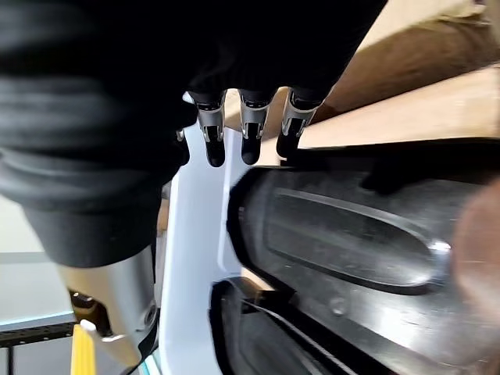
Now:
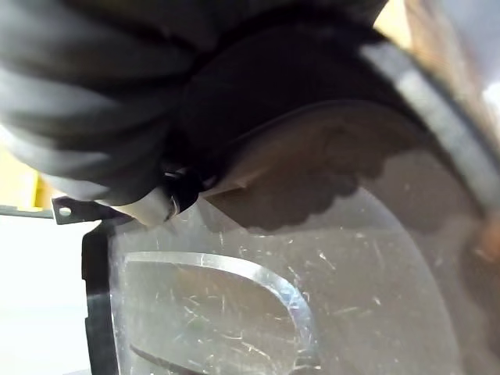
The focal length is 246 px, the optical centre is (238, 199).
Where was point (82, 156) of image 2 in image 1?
moved
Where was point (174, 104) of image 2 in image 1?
on the gripper
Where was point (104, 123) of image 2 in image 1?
on the gripper
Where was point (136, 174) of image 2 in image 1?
on the gripper
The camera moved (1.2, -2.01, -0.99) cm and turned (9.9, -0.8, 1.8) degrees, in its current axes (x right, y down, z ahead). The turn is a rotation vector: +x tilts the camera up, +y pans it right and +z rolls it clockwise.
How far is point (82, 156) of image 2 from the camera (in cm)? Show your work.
Match in image 1: it moved, so can't triangulate
Estimated depth ≈ 6.2 cm
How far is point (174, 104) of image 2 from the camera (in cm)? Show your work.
Match in image 1: it moves with the camera, so can't triangulate
Estimated depth ≈ 6.6 cm
